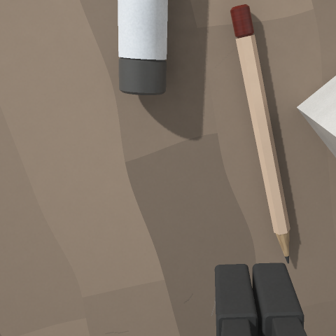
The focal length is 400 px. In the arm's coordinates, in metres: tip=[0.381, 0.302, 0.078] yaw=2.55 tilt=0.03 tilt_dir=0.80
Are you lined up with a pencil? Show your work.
Pencil: at (261, 122)
Going straight down, the gripper lands at: (233, 186)
Gap right in the image ~ 0.011 m
Gap up in the image ~ 0.032 m
Image right, in the arm's axes = (cos(yaw), sin(yaw)) = (cos(2.55), sin(2.55)) = (-0.830, 0.558)
Image up, in the arm's axes = (-sin(yaw), cos(yaw)) = (-0.558, -0.830)
Move = gap right * image right + gap up * image up = 0.011 * (-0.830, 0.558) + 0.032 * (-0.558, -0.830) = (-0.027, -0.020) m
New position = tip + move = (0.381, 0.302) + (-0.027, -0.020) = (0.354, 0.282) m
Length of the move = sqrt((-0.027)**2 + (-0.020)**2) = 0.034 m
Lined up (within 0.02 m)? 0.034 >= 0.02, so no
